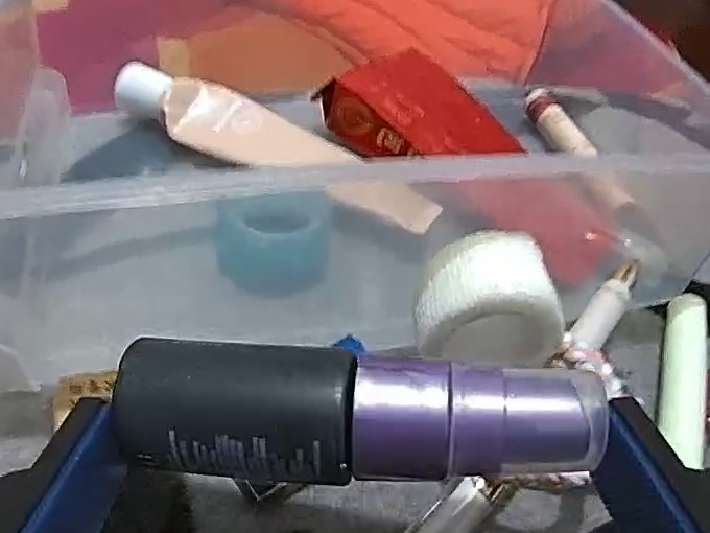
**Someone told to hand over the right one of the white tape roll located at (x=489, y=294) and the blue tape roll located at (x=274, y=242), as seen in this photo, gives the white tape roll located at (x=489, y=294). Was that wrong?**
no

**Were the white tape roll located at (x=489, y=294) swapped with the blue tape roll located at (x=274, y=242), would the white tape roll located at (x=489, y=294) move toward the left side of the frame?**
yes

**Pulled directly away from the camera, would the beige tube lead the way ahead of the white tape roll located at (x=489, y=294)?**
yes

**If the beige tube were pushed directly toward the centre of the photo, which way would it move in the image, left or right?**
right

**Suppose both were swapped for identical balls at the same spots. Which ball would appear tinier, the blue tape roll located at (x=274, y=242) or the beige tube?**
the beige tube

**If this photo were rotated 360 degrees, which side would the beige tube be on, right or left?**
left

